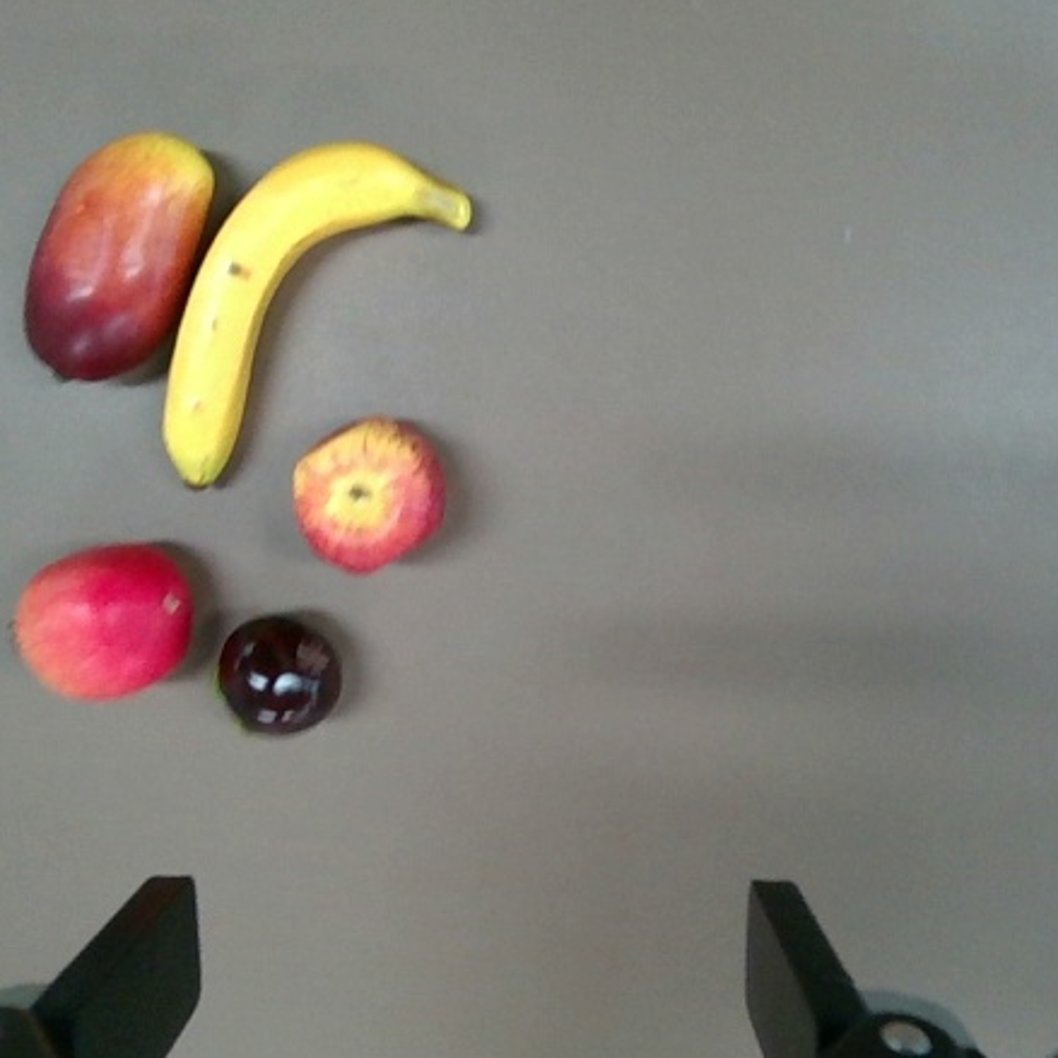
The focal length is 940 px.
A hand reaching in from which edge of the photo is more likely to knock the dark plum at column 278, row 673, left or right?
Left.
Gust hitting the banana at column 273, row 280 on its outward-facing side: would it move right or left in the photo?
Right.
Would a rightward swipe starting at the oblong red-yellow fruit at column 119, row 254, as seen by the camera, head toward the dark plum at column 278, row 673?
Yes.
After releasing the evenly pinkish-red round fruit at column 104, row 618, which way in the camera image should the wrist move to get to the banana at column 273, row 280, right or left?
Right.
